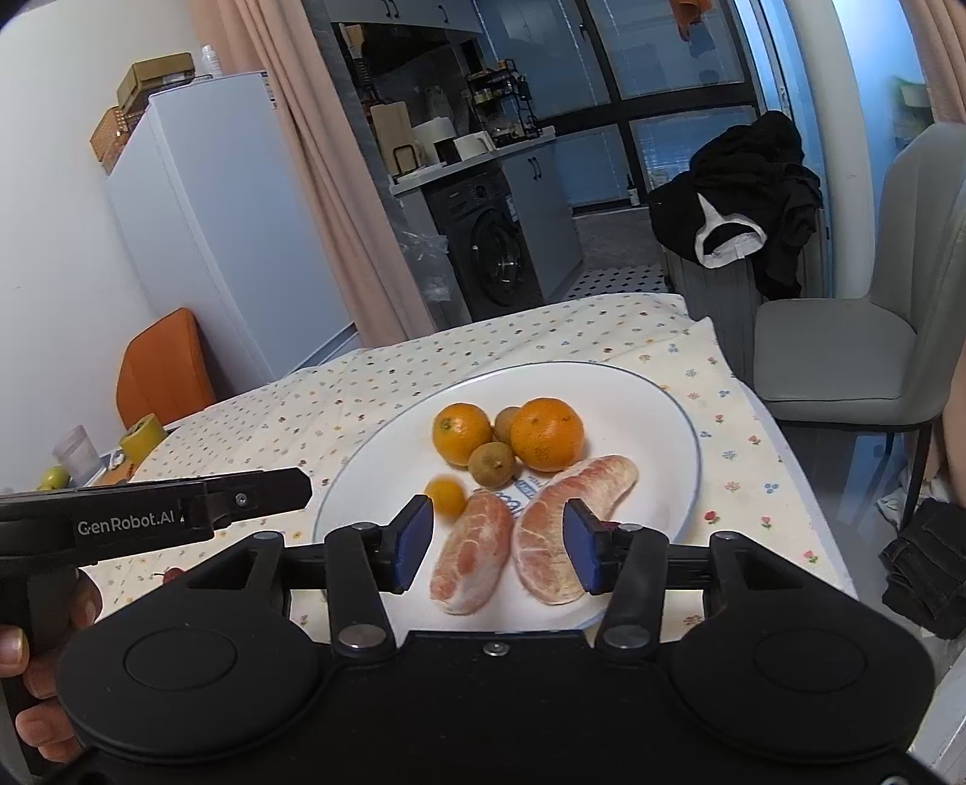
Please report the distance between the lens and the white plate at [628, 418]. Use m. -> 0.249 meters
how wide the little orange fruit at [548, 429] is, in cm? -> 4.0 centimeters
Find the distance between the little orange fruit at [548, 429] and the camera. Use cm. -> 24.3 centimeters
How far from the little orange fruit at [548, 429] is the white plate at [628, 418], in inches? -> 1.9 inches
